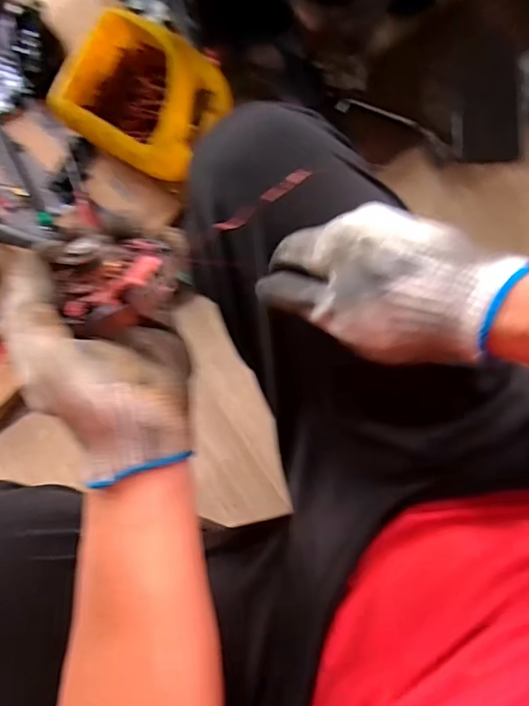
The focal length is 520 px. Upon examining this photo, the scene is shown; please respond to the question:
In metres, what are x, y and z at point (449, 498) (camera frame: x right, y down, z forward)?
(0.133, 0.104, 0.372)

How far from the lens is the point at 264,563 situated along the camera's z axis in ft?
1.405

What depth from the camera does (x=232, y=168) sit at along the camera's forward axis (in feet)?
1.305

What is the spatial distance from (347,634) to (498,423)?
0.179 m

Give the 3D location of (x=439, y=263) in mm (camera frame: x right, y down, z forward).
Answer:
(85, -44, 252)

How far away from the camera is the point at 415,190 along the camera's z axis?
0.762 meters

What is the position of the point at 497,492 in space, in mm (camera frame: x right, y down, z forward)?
(162, 97, 360)

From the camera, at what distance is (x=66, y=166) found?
79.4cm

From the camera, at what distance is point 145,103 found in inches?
29.90

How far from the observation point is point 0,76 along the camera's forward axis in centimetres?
82.4

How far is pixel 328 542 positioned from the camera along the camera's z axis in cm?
39.5

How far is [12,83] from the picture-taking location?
32.54 inches

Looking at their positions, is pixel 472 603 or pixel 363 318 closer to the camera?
pixel 363 318

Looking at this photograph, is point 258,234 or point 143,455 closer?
point 143,455

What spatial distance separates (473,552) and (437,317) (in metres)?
0.182

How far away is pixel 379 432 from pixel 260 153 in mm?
235

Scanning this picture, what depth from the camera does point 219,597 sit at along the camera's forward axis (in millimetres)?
394

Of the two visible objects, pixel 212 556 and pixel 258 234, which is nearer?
pixel 258 234

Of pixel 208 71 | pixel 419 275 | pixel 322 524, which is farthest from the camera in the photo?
pixel 208 71

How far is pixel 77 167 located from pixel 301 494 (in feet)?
2.066

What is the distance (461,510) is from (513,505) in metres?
0.034

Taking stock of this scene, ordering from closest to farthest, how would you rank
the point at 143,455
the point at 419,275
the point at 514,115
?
the point at 419,275 < the point at 143,455 < the point at 514,115

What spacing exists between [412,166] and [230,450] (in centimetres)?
50.5
